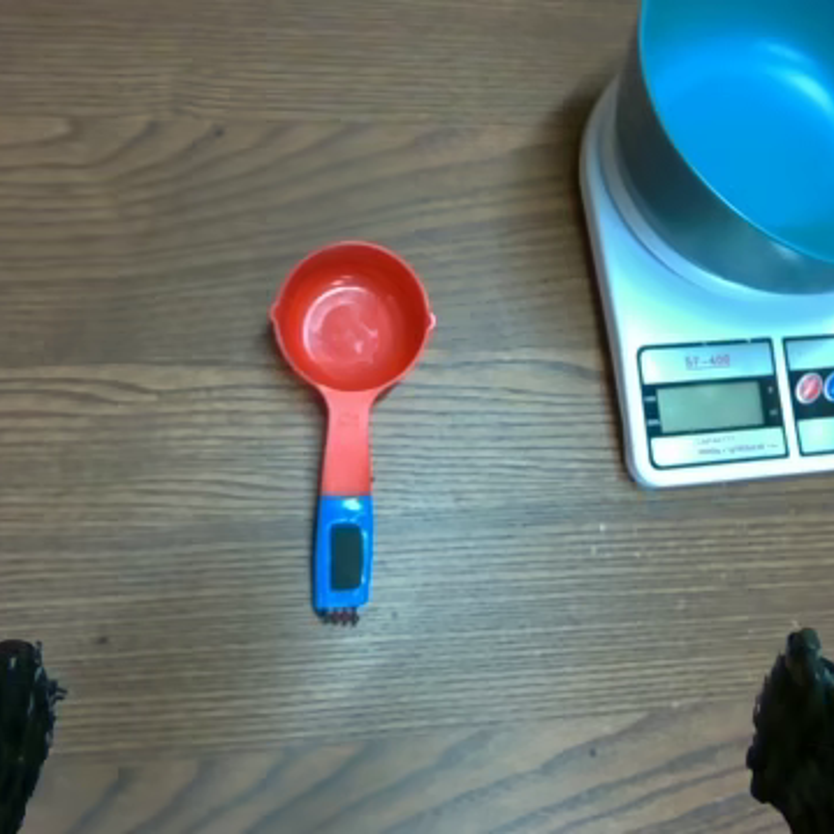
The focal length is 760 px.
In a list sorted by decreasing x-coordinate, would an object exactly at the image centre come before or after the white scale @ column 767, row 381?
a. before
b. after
b
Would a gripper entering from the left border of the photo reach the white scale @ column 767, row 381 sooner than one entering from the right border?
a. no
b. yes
a
